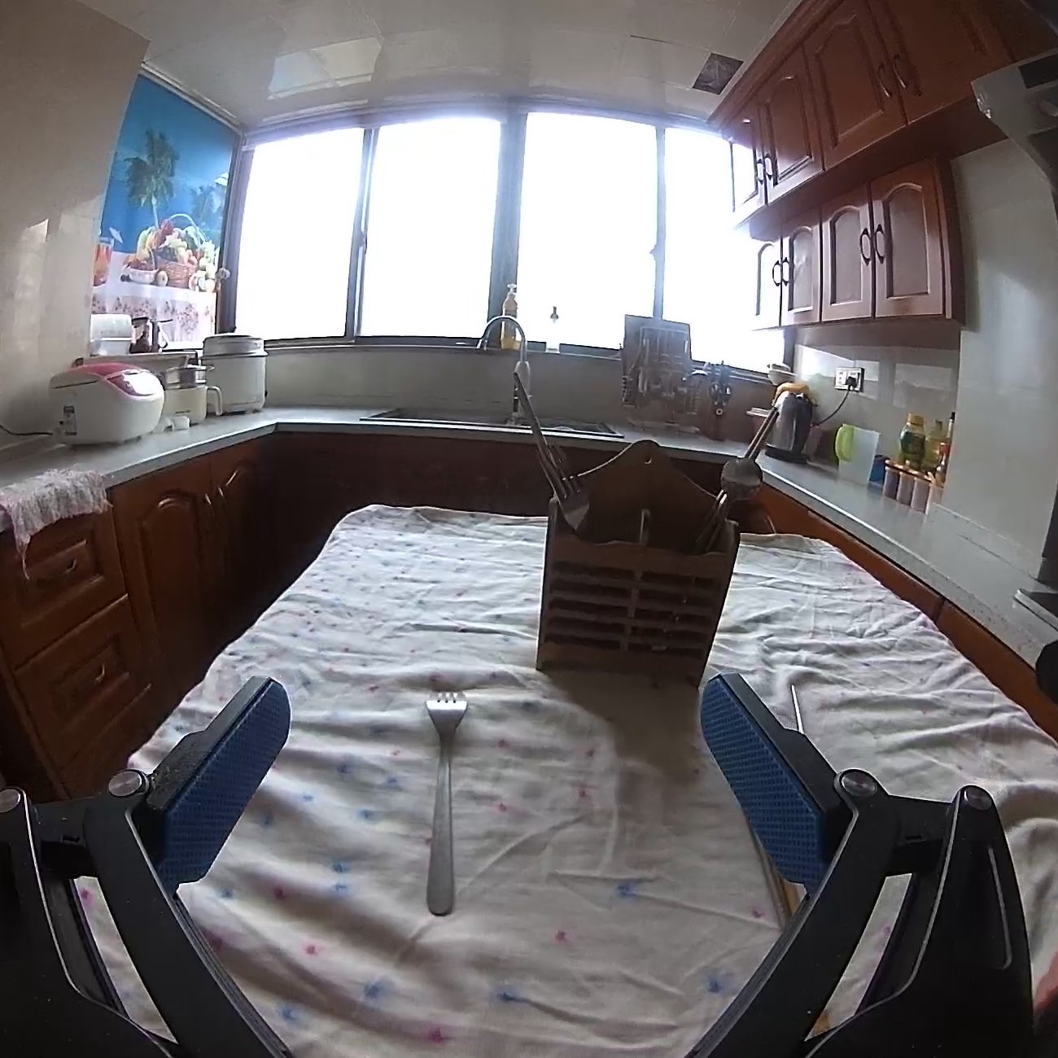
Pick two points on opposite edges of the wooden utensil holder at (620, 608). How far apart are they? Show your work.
Actual span: about 18.9 cm
Edge pixels: (631, 671), (650, 442)
Span in pixels = sqrt((650 - 631)^2 + (671 - 442)^2) = 230 px
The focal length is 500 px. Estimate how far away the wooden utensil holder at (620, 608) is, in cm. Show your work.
Depth = focal length * actual span / span in pixels = 500 * 18.9 / 230 = 41.1 cm
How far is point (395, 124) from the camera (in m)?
1.752
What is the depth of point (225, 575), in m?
1.259
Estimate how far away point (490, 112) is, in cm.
167.3
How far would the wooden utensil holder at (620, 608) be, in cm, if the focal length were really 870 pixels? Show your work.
Depth = focal length * actual span / span in pixels = 870 * 18.9 / 230 = 71.5 cm
